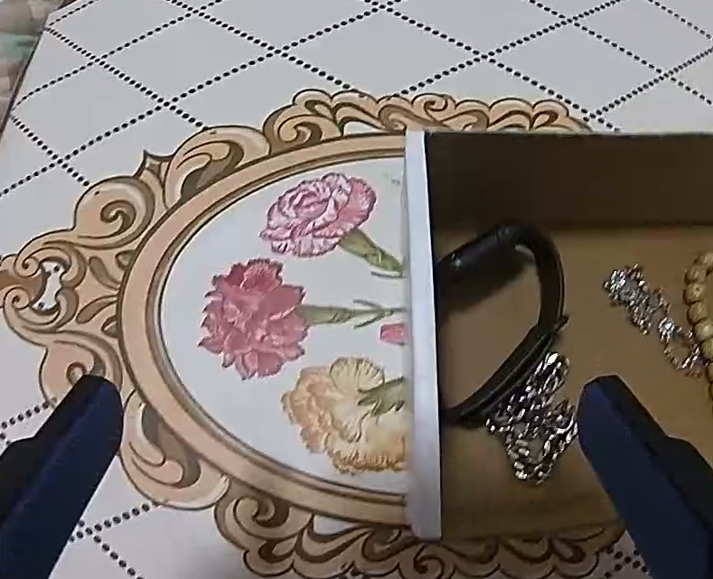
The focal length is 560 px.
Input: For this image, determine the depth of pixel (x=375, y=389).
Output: 0.21 meters.
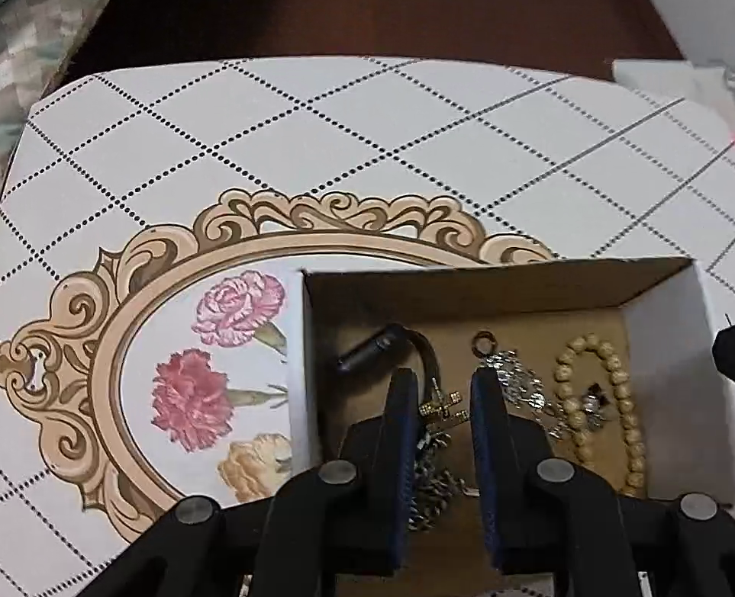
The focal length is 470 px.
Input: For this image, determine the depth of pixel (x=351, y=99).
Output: 0.27 meters.
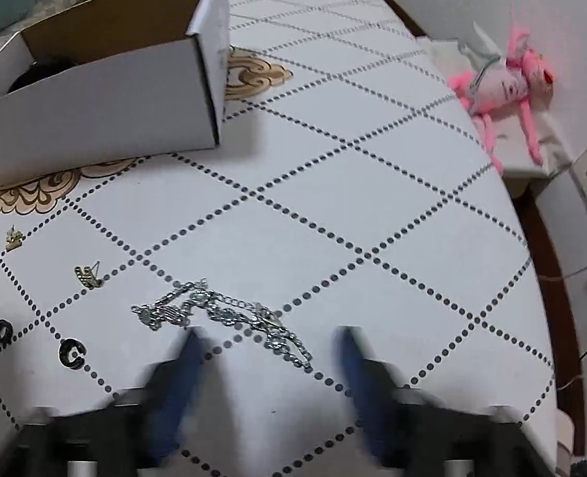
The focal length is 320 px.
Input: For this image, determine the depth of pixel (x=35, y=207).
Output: 0.15 meters.
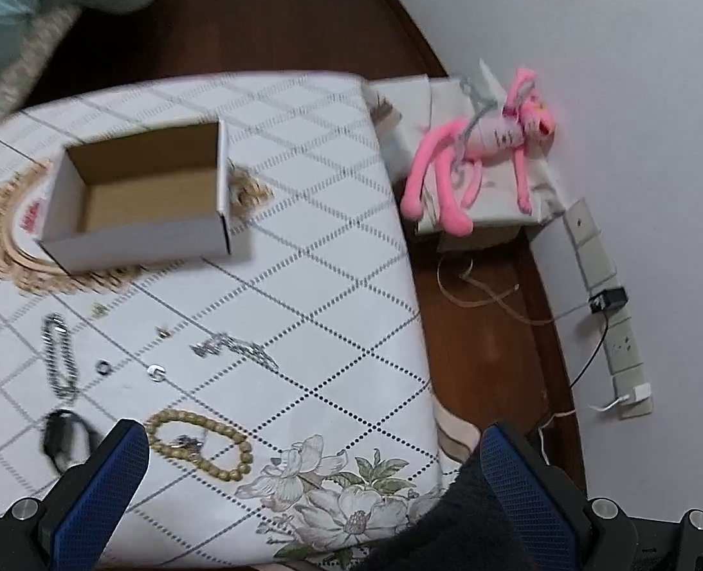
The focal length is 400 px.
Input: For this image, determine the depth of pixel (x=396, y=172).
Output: 0.82 meters.
